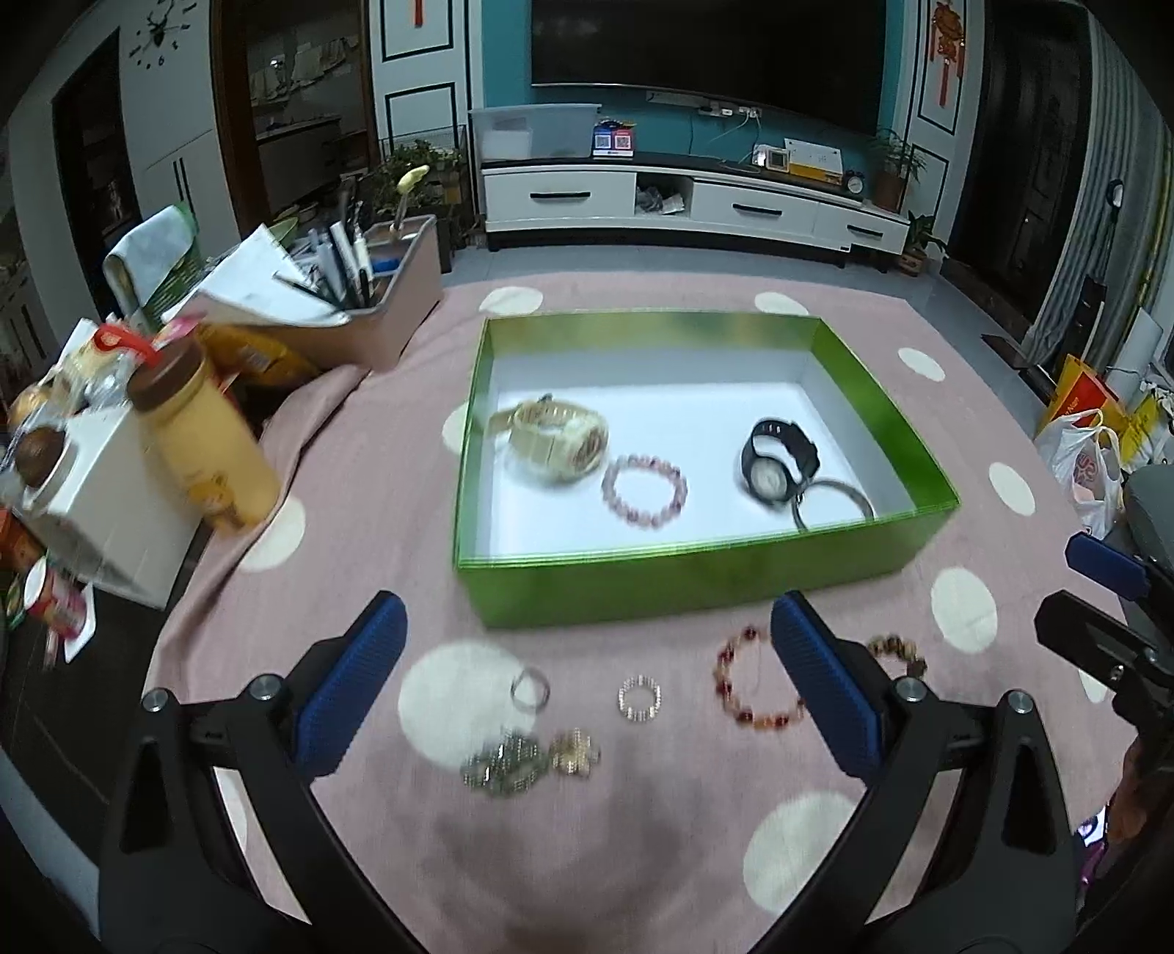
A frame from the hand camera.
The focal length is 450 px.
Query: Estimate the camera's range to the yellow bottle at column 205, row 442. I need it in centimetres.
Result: 21.3 centimetres
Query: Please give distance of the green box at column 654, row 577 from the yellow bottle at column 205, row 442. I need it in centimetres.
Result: 28.3 centimetres
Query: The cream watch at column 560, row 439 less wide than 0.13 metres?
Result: yes
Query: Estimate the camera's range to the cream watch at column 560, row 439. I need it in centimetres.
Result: 27.0 centimetres
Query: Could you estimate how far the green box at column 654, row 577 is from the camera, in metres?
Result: 0.195 metres
